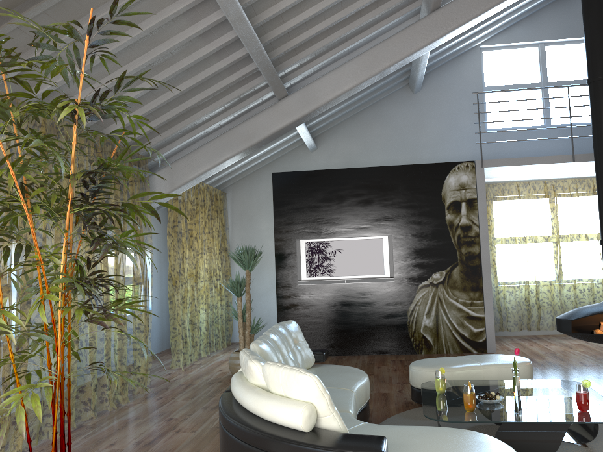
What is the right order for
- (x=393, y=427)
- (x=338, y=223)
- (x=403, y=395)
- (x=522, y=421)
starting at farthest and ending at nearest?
(x=338, y=223) → (x=403, y=395) → (x=522, y=421) → (x=393, y=427)

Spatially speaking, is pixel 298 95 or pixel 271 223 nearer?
pixel 298 95

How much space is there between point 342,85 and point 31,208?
15.0 ft

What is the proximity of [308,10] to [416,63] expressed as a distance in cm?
330

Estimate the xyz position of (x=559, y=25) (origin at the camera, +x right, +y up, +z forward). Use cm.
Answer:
(428, 333, 947)

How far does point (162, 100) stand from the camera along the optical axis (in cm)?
568

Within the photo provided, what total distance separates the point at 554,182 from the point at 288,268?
9.32 metres

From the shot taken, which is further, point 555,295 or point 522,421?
point 555,295

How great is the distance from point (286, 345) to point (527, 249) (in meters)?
11.4

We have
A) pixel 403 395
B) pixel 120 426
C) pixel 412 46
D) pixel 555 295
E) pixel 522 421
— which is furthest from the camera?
pixel 555 295

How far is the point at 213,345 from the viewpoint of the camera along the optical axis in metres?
19.6

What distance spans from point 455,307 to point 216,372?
10.8 ft

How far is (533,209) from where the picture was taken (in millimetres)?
14318

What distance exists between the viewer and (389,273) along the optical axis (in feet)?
25.9

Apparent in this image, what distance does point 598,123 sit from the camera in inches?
223

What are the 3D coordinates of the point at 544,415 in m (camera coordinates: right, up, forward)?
(1.47, -1.14, 3.48)

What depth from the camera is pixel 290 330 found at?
479 centimetres

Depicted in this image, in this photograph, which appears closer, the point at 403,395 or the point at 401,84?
the point at 403,395

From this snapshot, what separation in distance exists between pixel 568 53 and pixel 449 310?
5027 millimetres

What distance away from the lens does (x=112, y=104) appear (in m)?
2.67

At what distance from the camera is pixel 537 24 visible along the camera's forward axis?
952 cm

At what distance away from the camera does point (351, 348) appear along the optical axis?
26.1ft

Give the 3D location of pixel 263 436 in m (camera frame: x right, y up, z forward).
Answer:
(-0.17, -0.96, 2.66)
